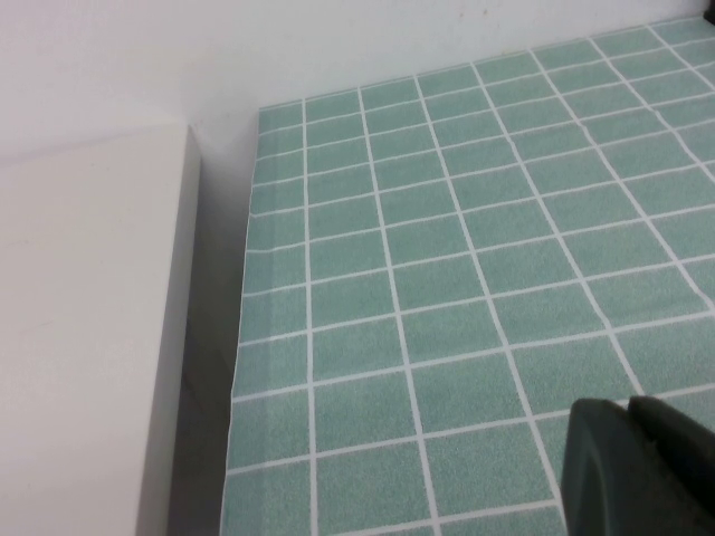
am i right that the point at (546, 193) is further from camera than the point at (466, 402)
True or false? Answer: true
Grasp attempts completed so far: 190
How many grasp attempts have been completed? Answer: 190 grasp attempts
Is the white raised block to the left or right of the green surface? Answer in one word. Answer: Left
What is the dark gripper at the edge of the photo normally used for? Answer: Grasping and holding objects
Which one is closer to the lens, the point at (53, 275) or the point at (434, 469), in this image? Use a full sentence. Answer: Between the point at (434, 469) and the point at (53, 275), the nearer to the camera turns out to be the point at (434, 469).
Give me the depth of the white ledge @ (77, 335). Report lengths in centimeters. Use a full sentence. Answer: The estimated depth of the white ledge @ (77, 335) from the camera is 39.8 centimetres.
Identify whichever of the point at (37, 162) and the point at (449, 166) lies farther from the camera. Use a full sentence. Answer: From the camera's viewpoint, the farther of the point at (37, 162) and the point at (449, 166) is the point at (37, 162).
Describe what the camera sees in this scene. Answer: A grey-green surface with a grid of pale lines fills most of the view. A plain white raised block or ledge is on the left, and a pale wall or panel runs along the back. Part of a dark gripper shows in the lower right corner.
